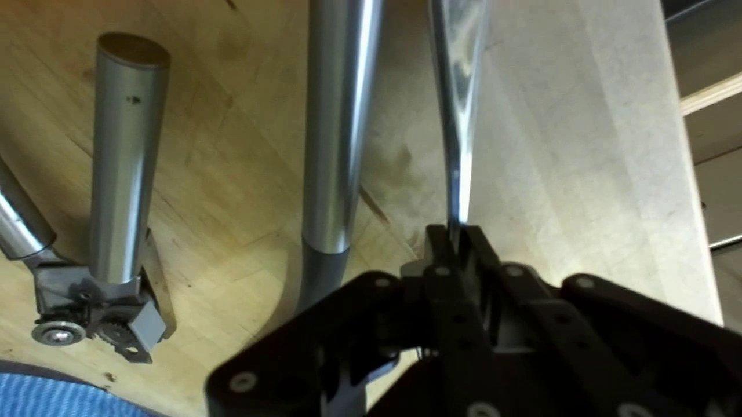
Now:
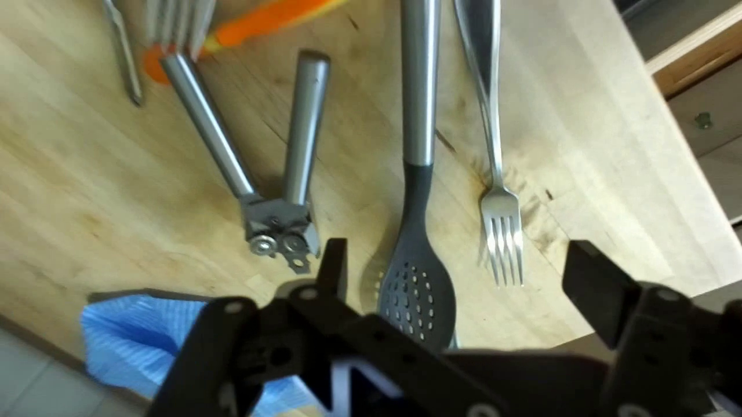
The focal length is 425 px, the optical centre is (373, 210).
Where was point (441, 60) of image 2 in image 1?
[379, 85]
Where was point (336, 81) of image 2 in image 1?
[196, 90]
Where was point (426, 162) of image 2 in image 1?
[339, 248]
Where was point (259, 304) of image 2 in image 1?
[92, 375]
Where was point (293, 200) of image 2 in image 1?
[109, 279]
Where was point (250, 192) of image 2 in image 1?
[38, 252]
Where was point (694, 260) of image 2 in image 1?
hidden
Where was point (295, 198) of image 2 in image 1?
[113, 277]
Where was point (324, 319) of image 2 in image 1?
on the gripper
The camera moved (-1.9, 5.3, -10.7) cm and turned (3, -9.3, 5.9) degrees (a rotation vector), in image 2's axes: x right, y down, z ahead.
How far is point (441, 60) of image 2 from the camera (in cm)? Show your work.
In image 1: (379, 85)
Lens distortion: small
Without the rotation = (379, 85) rotated by (-3, 9.3, -5.9) degrees = (436, 104)
Disparity in y = 104 - 60 = 44 px
Pixels from centre = 104 - 210 = -106 px
Depth = (focal length * move down - pixels from centre * move ahead) / disparity = (425 * 5.3 - (-106) * (-10.7)) / 44 = (2252.5 - 1134.2) / 44 = 1118.3 / 44 = 25.4 cm
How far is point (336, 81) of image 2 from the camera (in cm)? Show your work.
In image 1: (196, 90)
Lens distortion: small
Without the rotation = (196, 90) rotated by (-3, 9.3, -5.9) degrees = (265, 133)
Disparity in x = 265 - 336 = -71 px
Pixels from centre = 265 - 373 = -108 px
Depth = (focal length * move right - pixels from centre * move ahead) / disparity = (425 * (-1.9) - (-108) * (-10.7)) / (-71) = (-807.5 - 1155.6) / (-71) = -1963.1 / (-71) = 27.6 cm
